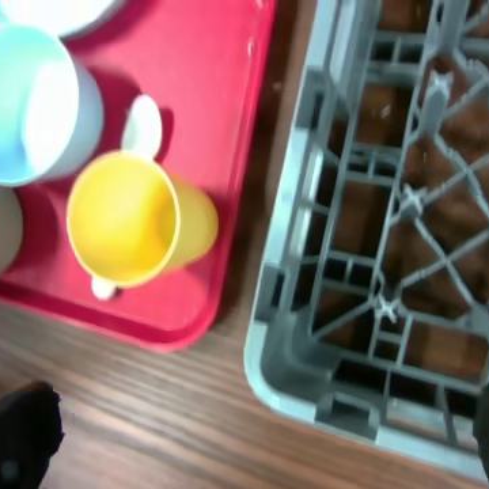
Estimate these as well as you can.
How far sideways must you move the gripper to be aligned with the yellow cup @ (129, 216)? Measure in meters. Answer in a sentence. To line the gripper up with the yellow cup @ (129, 216), it needs to move 0.095 m left.
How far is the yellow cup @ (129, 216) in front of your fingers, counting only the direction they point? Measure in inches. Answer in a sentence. In the gripper's forward direction, the gap from the tips to the yellow cup @ (129, 216) measures 8.3 in.
